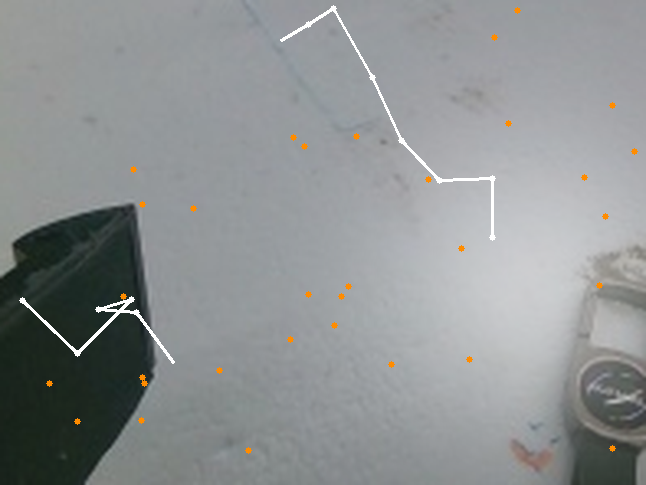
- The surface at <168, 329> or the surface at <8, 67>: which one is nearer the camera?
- Looks like the surface at <168, 329>.
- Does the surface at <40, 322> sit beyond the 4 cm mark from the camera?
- Yep.
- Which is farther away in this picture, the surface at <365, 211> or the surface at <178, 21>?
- The surface at <178, 21> is the farther one.
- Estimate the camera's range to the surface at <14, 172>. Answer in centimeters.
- 20.7 cm or so.
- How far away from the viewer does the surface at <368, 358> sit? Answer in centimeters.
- Around 16.8 cm.
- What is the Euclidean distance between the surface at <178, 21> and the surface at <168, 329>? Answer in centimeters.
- Approximately 11.8 cm.
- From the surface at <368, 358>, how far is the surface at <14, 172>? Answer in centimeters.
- Looks like 11.3 cm.
